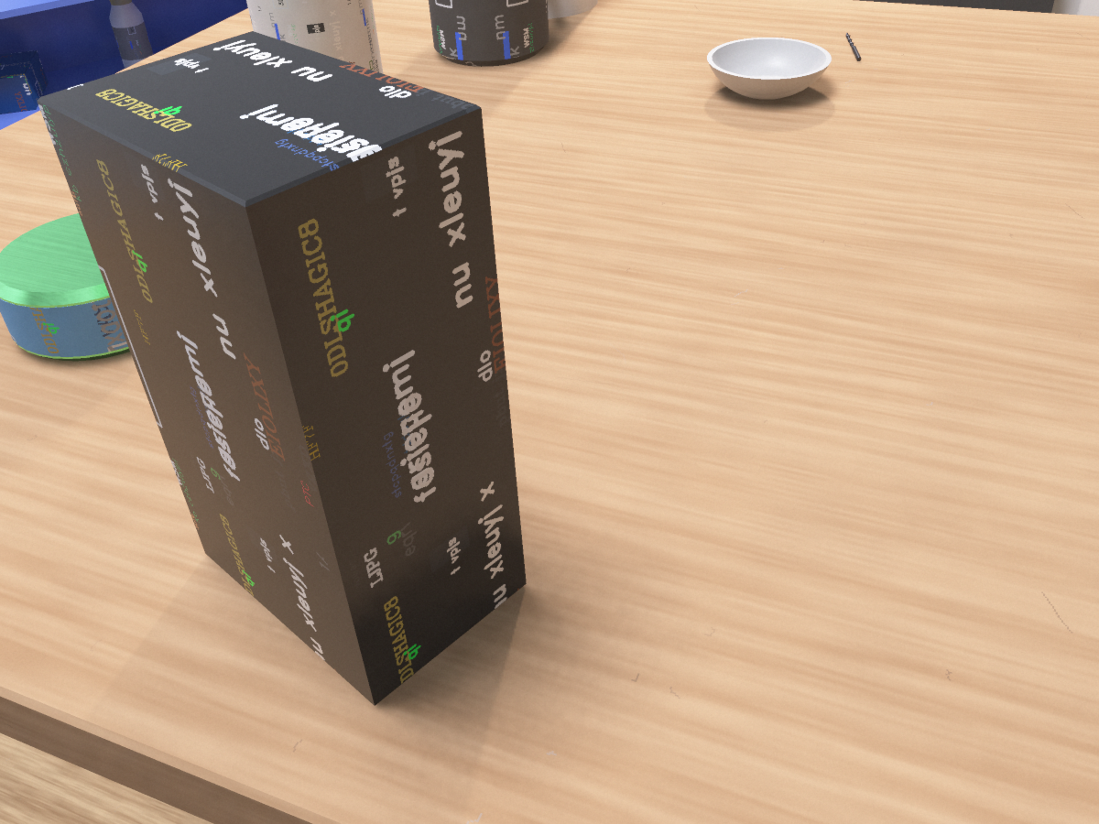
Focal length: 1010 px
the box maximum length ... 18.2 cm
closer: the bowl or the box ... the box
